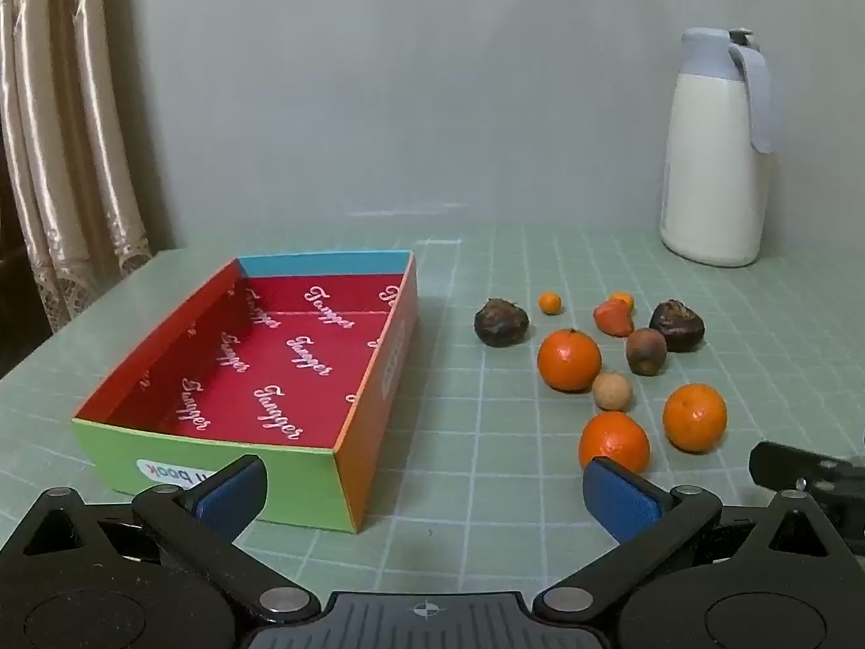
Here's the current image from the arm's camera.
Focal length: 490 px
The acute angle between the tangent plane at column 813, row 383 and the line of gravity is 90°.
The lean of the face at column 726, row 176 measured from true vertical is 1°.
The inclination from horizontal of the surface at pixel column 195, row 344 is 86°.
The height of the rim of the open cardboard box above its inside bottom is 2.2 inches.
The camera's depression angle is 29°.
